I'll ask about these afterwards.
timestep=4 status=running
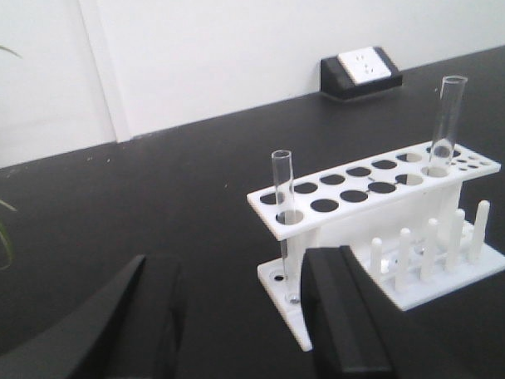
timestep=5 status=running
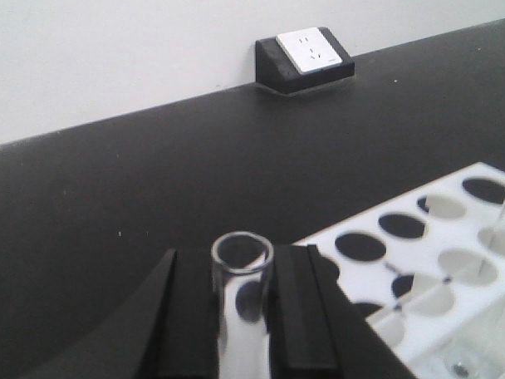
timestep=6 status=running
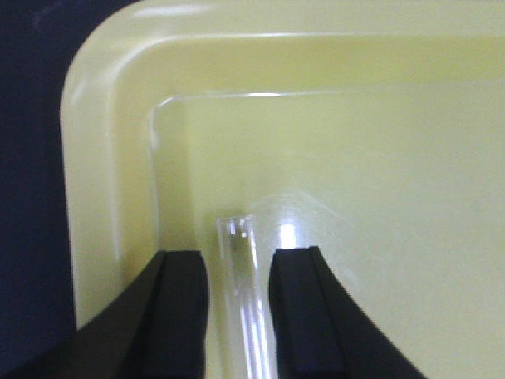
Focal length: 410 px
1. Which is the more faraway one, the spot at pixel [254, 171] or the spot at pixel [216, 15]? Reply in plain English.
The spot at pixel [254, 171] sits farther back.
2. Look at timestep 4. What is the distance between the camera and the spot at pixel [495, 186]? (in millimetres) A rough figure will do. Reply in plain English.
517 millimetres.
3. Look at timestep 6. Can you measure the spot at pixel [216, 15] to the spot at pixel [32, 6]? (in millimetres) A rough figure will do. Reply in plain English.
They're about 73 millimetres apart.
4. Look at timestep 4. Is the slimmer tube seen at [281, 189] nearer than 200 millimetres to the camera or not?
Nope.
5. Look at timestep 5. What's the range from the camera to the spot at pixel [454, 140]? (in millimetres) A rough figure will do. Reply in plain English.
Approximately 493 millimetres.
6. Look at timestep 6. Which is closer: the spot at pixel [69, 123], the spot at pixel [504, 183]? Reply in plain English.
It looks like the spot at pixel [69, 123] is nearer.
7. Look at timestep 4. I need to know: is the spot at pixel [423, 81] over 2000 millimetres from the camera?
Nope.
